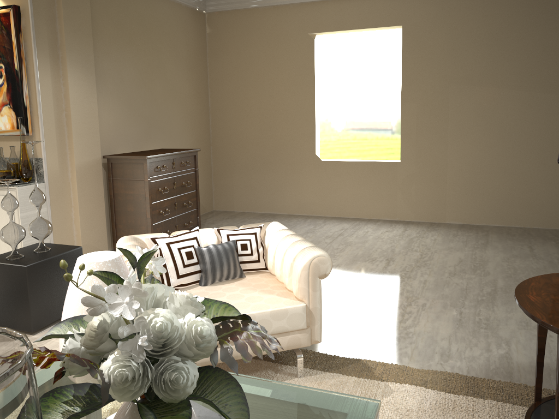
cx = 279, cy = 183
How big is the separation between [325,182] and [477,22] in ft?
7.01

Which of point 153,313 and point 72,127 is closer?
point 153,313

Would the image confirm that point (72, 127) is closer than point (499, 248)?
Yes

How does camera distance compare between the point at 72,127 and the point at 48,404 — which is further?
the point at 72,127

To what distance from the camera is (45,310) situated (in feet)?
8.39

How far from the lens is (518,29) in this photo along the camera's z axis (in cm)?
437

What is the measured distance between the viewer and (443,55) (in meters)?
4.62

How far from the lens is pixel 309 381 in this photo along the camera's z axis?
1982 mm

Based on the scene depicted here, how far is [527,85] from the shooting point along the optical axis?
440 cm

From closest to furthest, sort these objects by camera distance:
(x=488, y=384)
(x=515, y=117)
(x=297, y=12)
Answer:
(x=488, y=384) < (x=515, y=117) < (x=297, y=12)

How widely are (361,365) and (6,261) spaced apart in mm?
1866

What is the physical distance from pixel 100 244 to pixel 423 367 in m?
2.75

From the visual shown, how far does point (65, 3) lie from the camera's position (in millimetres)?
3472

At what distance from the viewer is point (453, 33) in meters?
4.57

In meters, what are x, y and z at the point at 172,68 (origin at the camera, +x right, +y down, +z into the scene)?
(-1.08, -1.16, 4.86)

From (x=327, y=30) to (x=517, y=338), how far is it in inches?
141

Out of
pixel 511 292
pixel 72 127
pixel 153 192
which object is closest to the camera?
pixel 511 292

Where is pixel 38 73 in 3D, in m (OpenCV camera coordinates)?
(-1.67, -0.76, 3.34)

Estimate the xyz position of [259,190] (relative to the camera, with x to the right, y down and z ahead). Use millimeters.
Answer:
(-227, 74, 5507)

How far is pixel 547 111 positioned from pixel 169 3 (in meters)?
3.72

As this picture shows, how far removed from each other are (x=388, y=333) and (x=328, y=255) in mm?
735

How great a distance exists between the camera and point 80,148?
144 inches

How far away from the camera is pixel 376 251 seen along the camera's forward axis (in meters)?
3.89
